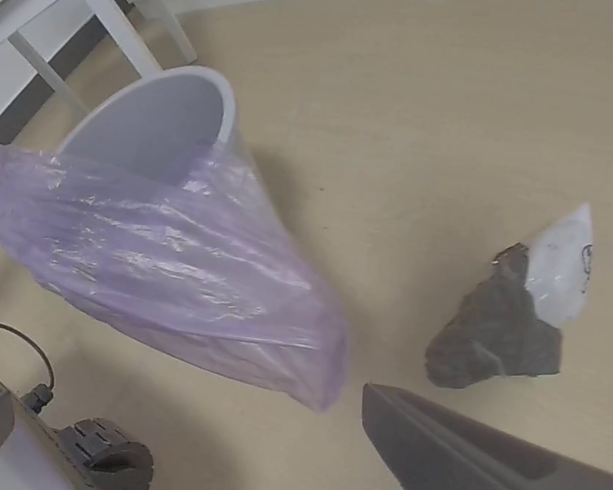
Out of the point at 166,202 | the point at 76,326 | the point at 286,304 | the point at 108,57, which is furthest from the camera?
the point at 108,57

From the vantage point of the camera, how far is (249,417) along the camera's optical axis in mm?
398

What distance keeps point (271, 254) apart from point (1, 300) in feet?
2.26

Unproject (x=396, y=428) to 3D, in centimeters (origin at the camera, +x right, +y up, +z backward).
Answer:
(2.3, -4.3, -9.1)

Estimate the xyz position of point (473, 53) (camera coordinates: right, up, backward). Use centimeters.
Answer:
(28.2, 29.1, -57.4)

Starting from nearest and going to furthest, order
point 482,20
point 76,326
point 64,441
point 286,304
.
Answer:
point 286,304, point 64,441, point 76,326, point 482,20

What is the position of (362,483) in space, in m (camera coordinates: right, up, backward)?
(0.063, -0.220, -0.342)

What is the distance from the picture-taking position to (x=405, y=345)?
1.312ft

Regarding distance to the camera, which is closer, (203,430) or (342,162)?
(203,430)

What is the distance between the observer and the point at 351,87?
61.4cm

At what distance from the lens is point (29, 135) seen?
3.125 feet

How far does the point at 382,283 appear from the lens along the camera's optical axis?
0.44 meters

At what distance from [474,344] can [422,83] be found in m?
0.42

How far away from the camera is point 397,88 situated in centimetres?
58.3

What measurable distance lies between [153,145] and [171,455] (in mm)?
362

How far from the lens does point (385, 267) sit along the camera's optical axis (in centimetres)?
44.8

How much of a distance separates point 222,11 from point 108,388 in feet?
3.16

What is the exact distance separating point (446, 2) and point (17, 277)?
100.6 cm

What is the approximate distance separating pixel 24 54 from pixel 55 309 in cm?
61.4

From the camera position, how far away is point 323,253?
18.86 inches

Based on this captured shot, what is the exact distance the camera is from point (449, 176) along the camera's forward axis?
1.582ft

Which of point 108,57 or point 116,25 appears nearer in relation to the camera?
point 116,25

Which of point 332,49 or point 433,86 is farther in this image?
point 332,49
